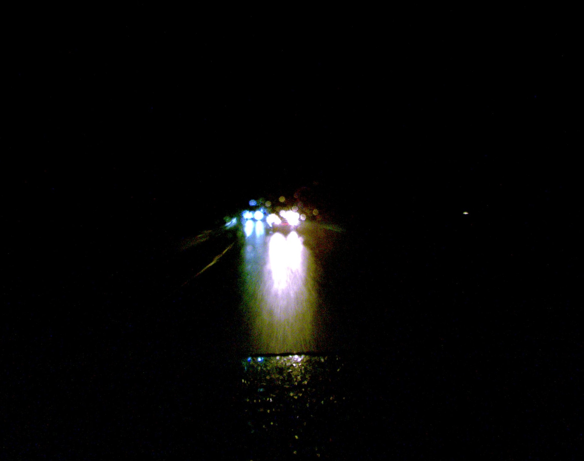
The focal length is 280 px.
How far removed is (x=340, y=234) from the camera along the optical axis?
1580 centimetres

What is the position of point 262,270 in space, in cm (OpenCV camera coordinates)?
(-83, 110, 793)

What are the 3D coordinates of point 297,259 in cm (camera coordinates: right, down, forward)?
(17, 96, 926)

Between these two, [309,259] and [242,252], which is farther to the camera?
[242,252]

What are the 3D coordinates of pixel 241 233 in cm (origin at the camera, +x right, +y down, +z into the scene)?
(-341, 20, 1929)

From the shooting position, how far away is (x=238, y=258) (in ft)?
32.3

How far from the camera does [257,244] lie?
44.4ft

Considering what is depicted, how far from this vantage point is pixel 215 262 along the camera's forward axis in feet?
30.1

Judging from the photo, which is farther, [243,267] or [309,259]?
[309,259]

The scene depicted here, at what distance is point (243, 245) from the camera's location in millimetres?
13209

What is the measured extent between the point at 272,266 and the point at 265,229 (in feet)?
44.7

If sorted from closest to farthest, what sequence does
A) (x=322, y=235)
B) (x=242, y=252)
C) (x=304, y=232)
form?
1. (x=242, y=252)
2. (x=322, y=235)
3. (x=304, y=232)

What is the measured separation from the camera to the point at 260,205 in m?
63.5

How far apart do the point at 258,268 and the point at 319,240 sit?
5960 millimetres

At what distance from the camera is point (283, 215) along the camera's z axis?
21.9 metres

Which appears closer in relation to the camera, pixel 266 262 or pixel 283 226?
pixel 266 262

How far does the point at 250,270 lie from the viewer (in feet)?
26.0

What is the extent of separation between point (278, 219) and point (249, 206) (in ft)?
161

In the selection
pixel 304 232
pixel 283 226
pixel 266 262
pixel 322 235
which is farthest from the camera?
pixel 283 226

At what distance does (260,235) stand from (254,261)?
826 centimetres

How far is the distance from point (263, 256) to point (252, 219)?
29.8m

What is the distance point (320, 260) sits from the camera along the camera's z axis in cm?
903

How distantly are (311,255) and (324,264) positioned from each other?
61.6 inches
